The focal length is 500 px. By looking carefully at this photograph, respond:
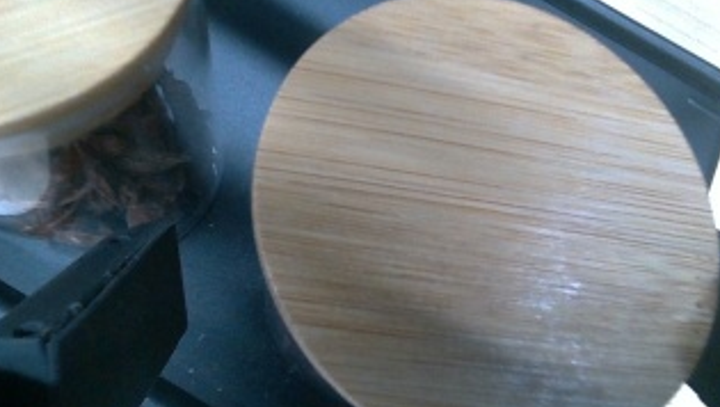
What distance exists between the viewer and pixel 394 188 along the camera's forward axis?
6.6cm

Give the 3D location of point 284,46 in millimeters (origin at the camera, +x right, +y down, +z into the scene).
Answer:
(-25, -53, 167)

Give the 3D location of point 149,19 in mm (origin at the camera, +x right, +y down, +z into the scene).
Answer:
(-28, -25, 66)

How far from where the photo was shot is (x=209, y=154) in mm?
123

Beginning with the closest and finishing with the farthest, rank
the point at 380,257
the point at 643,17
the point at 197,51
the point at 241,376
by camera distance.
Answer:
1. the point at 380,257
2. the point at 197,51
3. the point at 241,376
4. the point at 643,17

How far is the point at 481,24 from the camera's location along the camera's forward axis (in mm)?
76

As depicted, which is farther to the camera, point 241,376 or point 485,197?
point 241,376

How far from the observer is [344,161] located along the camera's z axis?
0.065 m

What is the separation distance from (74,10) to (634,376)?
8.7 cm

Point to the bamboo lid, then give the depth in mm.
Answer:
[488, 232], 66 mm

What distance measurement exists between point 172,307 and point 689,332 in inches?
3.13

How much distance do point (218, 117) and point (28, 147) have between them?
0.091m

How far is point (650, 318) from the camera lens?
2.62 inches

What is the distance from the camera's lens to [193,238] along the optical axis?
0.466ft

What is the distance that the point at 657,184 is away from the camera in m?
0.074

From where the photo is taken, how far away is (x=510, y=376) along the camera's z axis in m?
0.061

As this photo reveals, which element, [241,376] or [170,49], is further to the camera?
[241,376]
